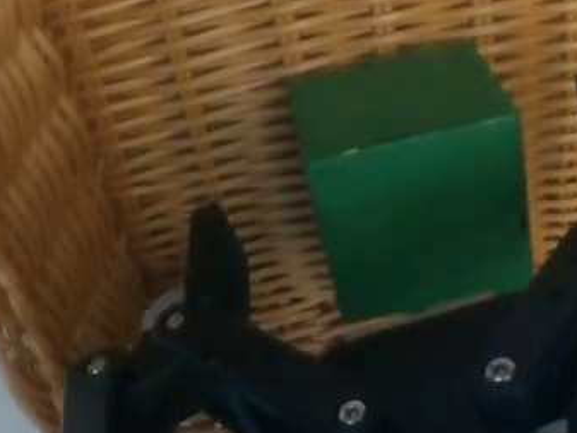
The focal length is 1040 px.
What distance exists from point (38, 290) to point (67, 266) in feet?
0.049

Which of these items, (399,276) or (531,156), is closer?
(399,276)

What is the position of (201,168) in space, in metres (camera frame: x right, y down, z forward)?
(-0.025, -0.014, 0.298)

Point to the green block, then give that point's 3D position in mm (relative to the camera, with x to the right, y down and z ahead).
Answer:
(415, 178), at (30, -9, 247)

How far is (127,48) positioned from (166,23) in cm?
1.3

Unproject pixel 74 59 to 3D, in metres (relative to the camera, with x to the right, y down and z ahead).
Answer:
(-0.057, -0.042, 0.280)

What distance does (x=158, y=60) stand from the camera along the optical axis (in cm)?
28.2

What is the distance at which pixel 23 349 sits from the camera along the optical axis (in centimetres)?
26.9

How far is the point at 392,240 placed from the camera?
254mm

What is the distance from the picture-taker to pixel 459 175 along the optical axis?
0.811 feet

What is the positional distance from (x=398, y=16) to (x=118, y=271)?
107 millimetres

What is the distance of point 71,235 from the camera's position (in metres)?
0.283

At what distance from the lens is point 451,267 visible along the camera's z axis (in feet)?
0.850

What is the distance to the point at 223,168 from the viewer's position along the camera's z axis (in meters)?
0.298

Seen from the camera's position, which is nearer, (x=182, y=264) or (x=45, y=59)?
(x=45, y=59)

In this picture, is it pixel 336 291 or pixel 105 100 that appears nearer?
pixel 336 291

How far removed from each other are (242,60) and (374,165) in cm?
5.9

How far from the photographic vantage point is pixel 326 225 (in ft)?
0.821
